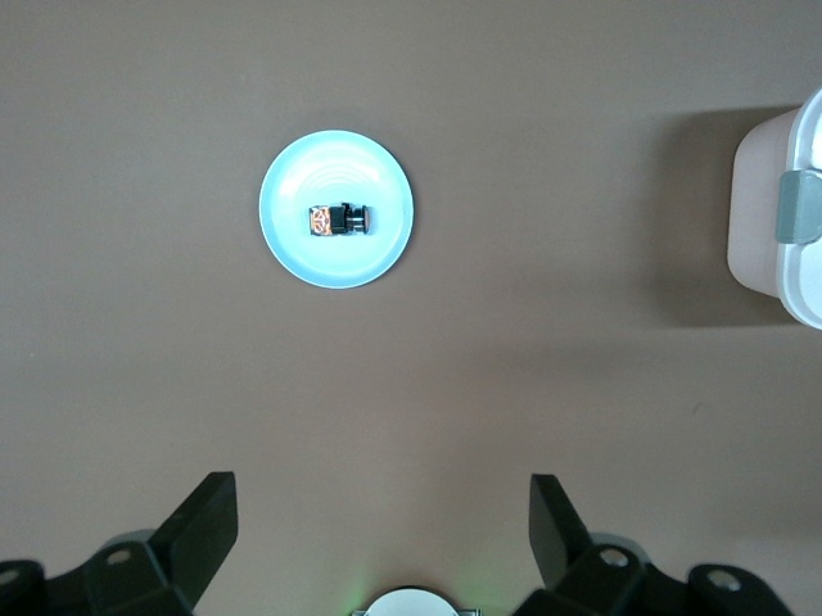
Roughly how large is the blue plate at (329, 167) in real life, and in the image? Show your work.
Physical size ≈ 18.5 cm
Edge pixels: (336, 131), (336, 288)
Size in pixels = 288 − 131 = 157 px
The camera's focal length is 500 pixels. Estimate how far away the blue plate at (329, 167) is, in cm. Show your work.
Depth = focal length × physical size / size in pixels = 500 × 18.5 / 157 = 58.9 cm
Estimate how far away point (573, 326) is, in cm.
62.9
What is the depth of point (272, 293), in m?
0.633
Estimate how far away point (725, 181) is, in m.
0.589
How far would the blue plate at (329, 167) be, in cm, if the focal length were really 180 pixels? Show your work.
Depth = focal length × physical size / size in pixels = 180 × 18.5 / 157 = 21.2 cm
